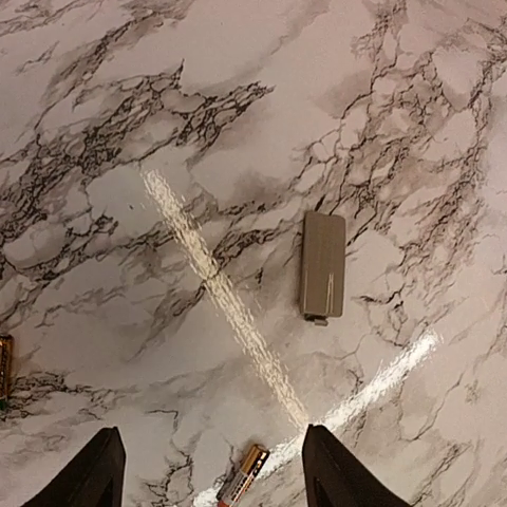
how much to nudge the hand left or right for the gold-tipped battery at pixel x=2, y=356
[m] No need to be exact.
Left: 0.11 m

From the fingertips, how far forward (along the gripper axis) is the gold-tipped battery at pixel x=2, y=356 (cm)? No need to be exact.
Around 7 cm

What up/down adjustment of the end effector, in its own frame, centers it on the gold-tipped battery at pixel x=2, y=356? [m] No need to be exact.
Down: 0.03 m

